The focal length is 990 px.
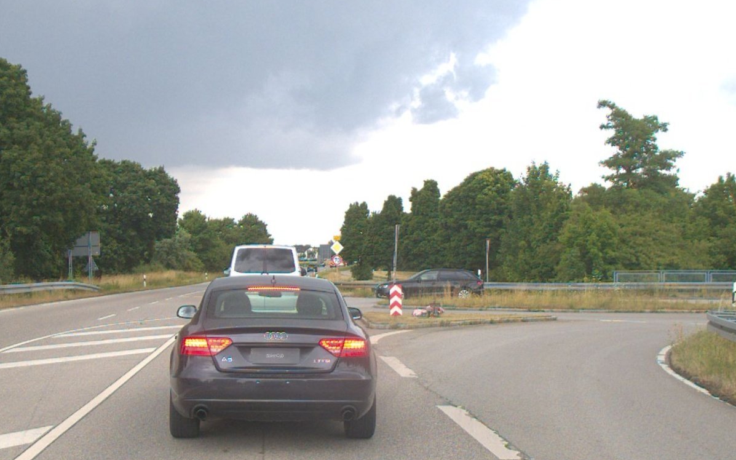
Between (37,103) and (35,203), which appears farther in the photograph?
(37,103)

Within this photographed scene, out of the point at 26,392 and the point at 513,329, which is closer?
the point at 26,392

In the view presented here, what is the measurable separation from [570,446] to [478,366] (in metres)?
6.95

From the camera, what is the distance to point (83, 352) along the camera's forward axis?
55.3 feet

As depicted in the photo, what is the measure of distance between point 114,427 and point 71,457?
154 cm

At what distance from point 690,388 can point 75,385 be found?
7883 millimetres

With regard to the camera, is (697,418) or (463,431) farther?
(697,418)

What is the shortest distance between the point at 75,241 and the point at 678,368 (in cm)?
4191

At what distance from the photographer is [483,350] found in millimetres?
18446

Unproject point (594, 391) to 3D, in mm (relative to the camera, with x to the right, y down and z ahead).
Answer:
(2818, 1924, 12570)

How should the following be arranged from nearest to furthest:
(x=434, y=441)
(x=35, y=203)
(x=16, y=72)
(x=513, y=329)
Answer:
1. (x=434, y=441)
2. (x=513, y=329)
3. (x=35, y=203)
4. (x=16, y=72)

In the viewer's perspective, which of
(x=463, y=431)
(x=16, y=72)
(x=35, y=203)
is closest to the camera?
(x=463, y=431)

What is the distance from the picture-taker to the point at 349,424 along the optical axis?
8119 mm

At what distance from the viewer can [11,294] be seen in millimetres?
39670

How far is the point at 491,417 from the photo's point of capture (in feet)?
33.4

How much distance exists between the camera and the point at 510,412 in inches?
414

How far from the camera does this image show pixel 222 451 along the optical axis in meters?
8.03

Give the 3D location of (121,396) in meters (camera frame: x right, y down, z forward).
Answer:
(-2.85, 1.84, 11.26)

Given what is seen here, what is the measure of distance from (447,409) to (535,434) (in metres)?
1.62

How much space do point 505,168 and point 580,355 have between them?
208 ft

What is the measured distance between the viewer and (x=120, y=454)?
7828 mm

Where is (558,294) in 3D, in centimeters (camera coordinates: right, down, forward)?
(739, 242, 3926)

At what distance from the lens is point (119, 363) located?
15.1m
